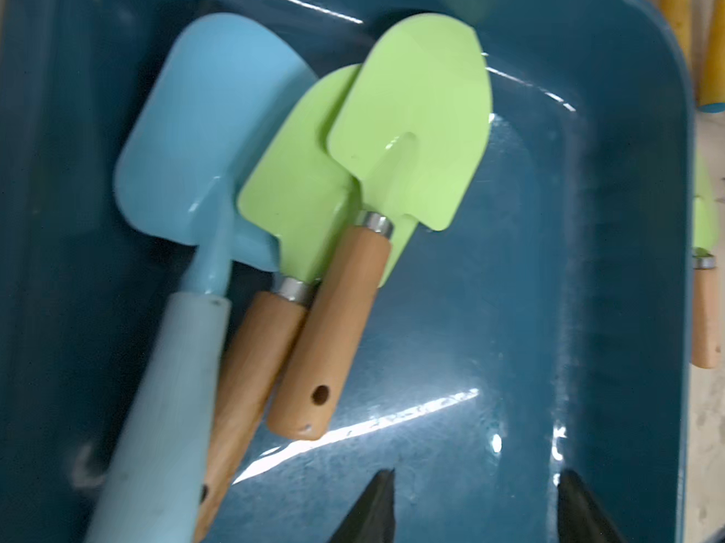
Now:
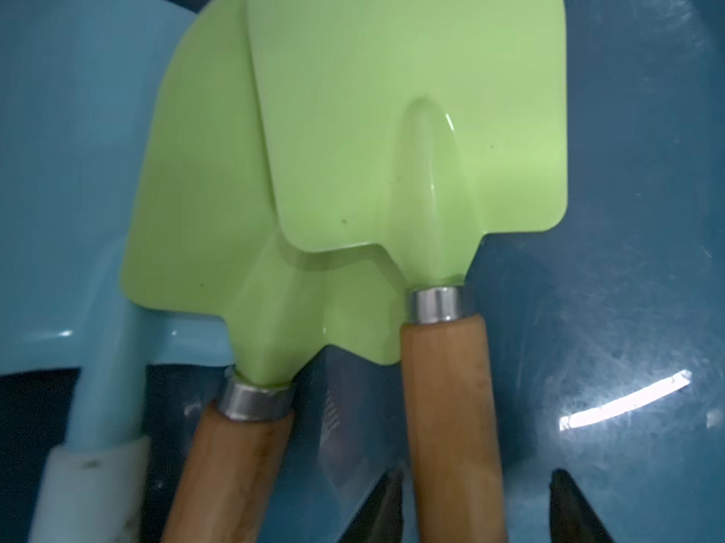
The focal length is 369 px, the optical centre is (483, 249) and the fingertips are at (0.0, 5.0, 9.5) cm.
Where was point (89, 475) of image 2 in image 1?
[214, 309]
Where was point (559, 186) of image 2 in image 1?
[453, 206]
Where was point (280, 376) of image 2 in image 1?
[312, 280]
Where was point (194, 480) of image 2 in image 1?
[259, 333]
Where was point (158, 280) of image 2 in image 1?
[257, 203]
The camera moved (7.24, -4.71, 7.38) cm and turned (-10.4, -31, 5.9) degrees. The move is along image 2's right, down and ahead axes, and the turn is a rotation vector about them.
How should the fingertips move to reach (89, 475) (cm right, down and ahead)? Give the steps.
In image 1: (214, 309)
Lens distortion: small
With the camera's turn undone = (214, 309) rotated by (10.4, 31, -5.9) degrees = (455, 248)
Disparity in x = 455 - 89 = 366 px
Pixels from centre = 455 - 483 = -28 px
Depth = (focal length · move right - pixels from centre · move ahead) / disparity = (369 · 7.24 - (-28) · 7.38) / 366 = (2671.56 - (-206.64)) / 366 = 2878.2 / 366 = 7.9 cm
Right of the camera ≈ -8.4 cm
Down from the camera ≈ 4.5 cm
From the fingertips = (right, down, depth) - fingertips = (-8.4, 4.5, 7.9) - (0.0, 5.0, 9.5) = (-8.4, -0.5, -1.6) cm
If I closed now, would that point be between the fingertips? no
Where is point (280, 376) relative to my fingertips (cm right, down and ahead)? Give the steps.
In image 1: (312, 280)
Lens distortion: small
With the camera's turn undone = (312, 280) rotated by (10.4, 31, -5.9) degrees = (523, 218)
Disparity in x = 523 - 280 = 243 px
Pixels from centre = 523 - 483 = 40 px
Depth = (focal length · move right - pixels from centre · move ahead) / disparity = (369 · 7.24 - 40 · 7.38) / 243 = (2671.56 - 295.2) / 243 = 2376.36 / 243 = 9.8 cm
Right of the camera ≈ -5.4 cm
Down from the camera ≈ 3.2 cm
From the fingertips = (right, down, depth) - fingertips = (-5.4, 3.2, 9.8) - (0.0, 5.0, 9.5) = (-5.4, -1.8, 0.3) cm
If I closed now, would that point be between the fingertips? no
